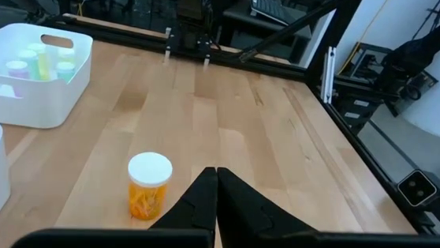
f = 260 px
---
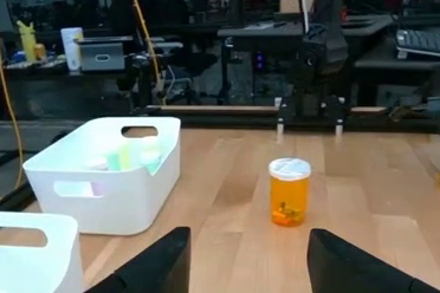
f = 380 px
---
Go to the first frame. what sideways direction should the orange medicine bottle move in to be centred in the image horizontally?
right
